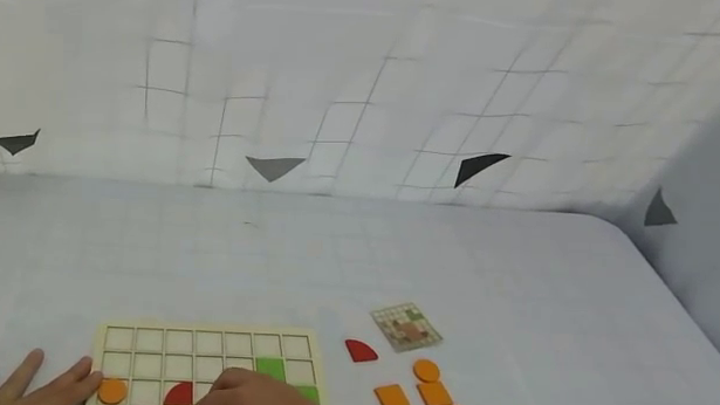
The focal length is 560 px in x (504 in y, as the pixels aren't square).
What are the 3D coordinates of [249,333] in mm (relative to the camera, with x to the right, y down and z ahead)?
(-110, 148, 558)

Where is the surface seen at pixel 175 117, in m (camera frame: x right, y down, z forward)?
(-0.206, -0.108, 0.607)

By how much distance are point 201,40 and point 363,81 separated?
18.7 cm

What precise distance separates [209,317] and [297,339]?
0.09m

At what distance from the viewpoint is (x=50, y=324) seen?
18.93 inches

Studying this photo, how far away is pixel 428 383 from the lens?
23.03 inches

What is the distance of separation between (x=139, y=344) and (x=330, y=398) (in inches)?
7.41

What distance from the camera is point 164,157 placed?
0.65m

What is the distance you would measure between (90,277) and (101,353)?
0.10 meters

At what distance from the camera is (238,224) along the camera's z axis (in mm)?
671

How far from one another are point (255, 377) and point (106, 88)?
36.6 cm

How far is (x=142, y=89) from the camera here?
1.871ft

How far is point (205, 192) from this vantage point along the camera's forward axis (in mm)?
694

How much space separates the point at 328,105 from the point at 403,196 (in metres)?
0.20

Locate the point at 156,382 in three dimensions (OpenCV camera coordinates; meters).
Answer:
(-0.180, 0.182, 0.479)

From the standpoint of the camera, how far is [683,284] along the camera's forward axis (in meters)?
0.81

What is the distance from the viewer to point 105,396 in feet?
1.48

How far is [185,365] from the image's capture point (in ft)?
1.65
